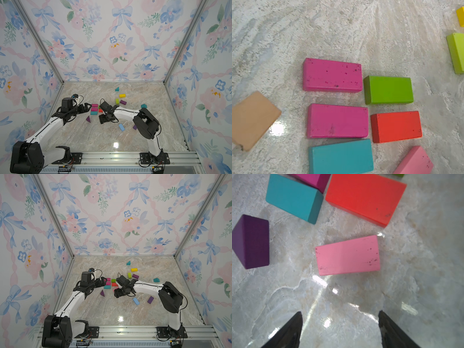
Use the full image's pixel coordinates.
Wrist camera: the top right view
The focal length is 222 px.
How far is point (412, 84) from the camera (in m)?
0.298
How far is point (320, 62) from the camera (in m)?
0.224
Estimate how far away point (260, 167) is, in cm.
18.7
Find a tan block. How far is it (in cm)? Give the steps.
Location: (248, 119)
Opposite edges: (233, 106), (264, 133)
Span in pixels = sqrt((264 - 233)^2 + (133 - 106)^2) = 41 px
True span ≈ 3.0 cm
Depth = focal length * true span / span in pixels = 222 * 3.0 / 41 = 16.2 cm
